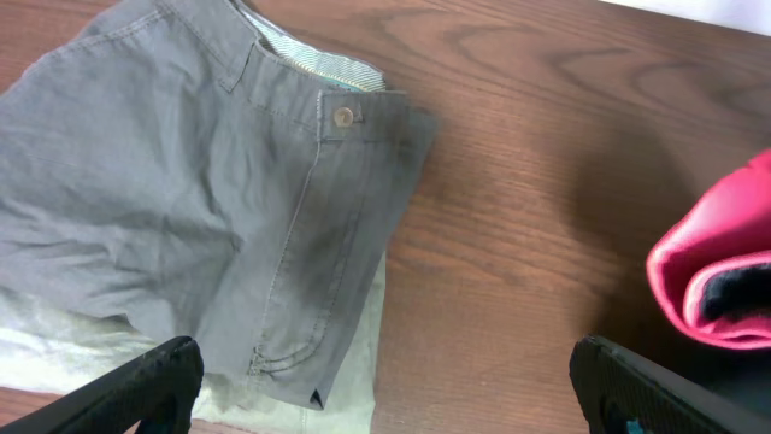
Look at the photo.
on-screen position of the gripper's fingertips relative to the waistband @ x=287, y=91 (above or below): Below.
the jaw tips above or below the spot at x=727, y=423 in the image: Above.
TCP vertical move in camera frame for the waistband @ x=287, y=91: Up.
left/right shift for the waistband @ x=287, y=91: Left by 7.3 cm.
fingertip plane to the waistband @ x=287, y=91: 22.2 cm.
